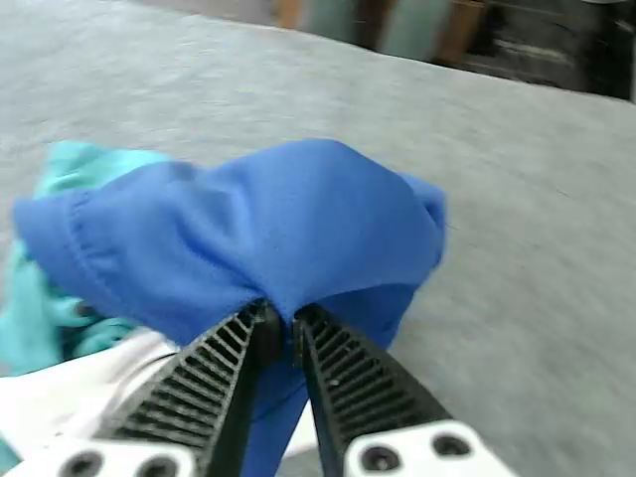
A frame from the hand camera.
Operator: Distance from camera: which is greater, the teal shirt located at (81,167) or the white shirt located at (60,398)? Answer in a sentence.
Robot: Seen from the camera, of the teal shirt located at (81,167) and the white shirt located at (60,398) the further one is the teal shirt.
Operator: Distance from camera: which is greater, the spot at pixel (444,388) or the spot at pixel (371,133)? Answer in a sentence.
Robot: Seen from the camera, of the spot at pixel (444,388) and the spot at pixel (371,133) the further one is the spot at pixel (371,133).
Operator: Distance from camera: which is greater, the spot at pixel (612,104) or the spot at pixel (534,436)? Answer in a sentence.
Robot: Seen from the camera, of the spot at pixel (612,104) and the spot at pixel (534,436) the further one is the spot at pixel (612,104).
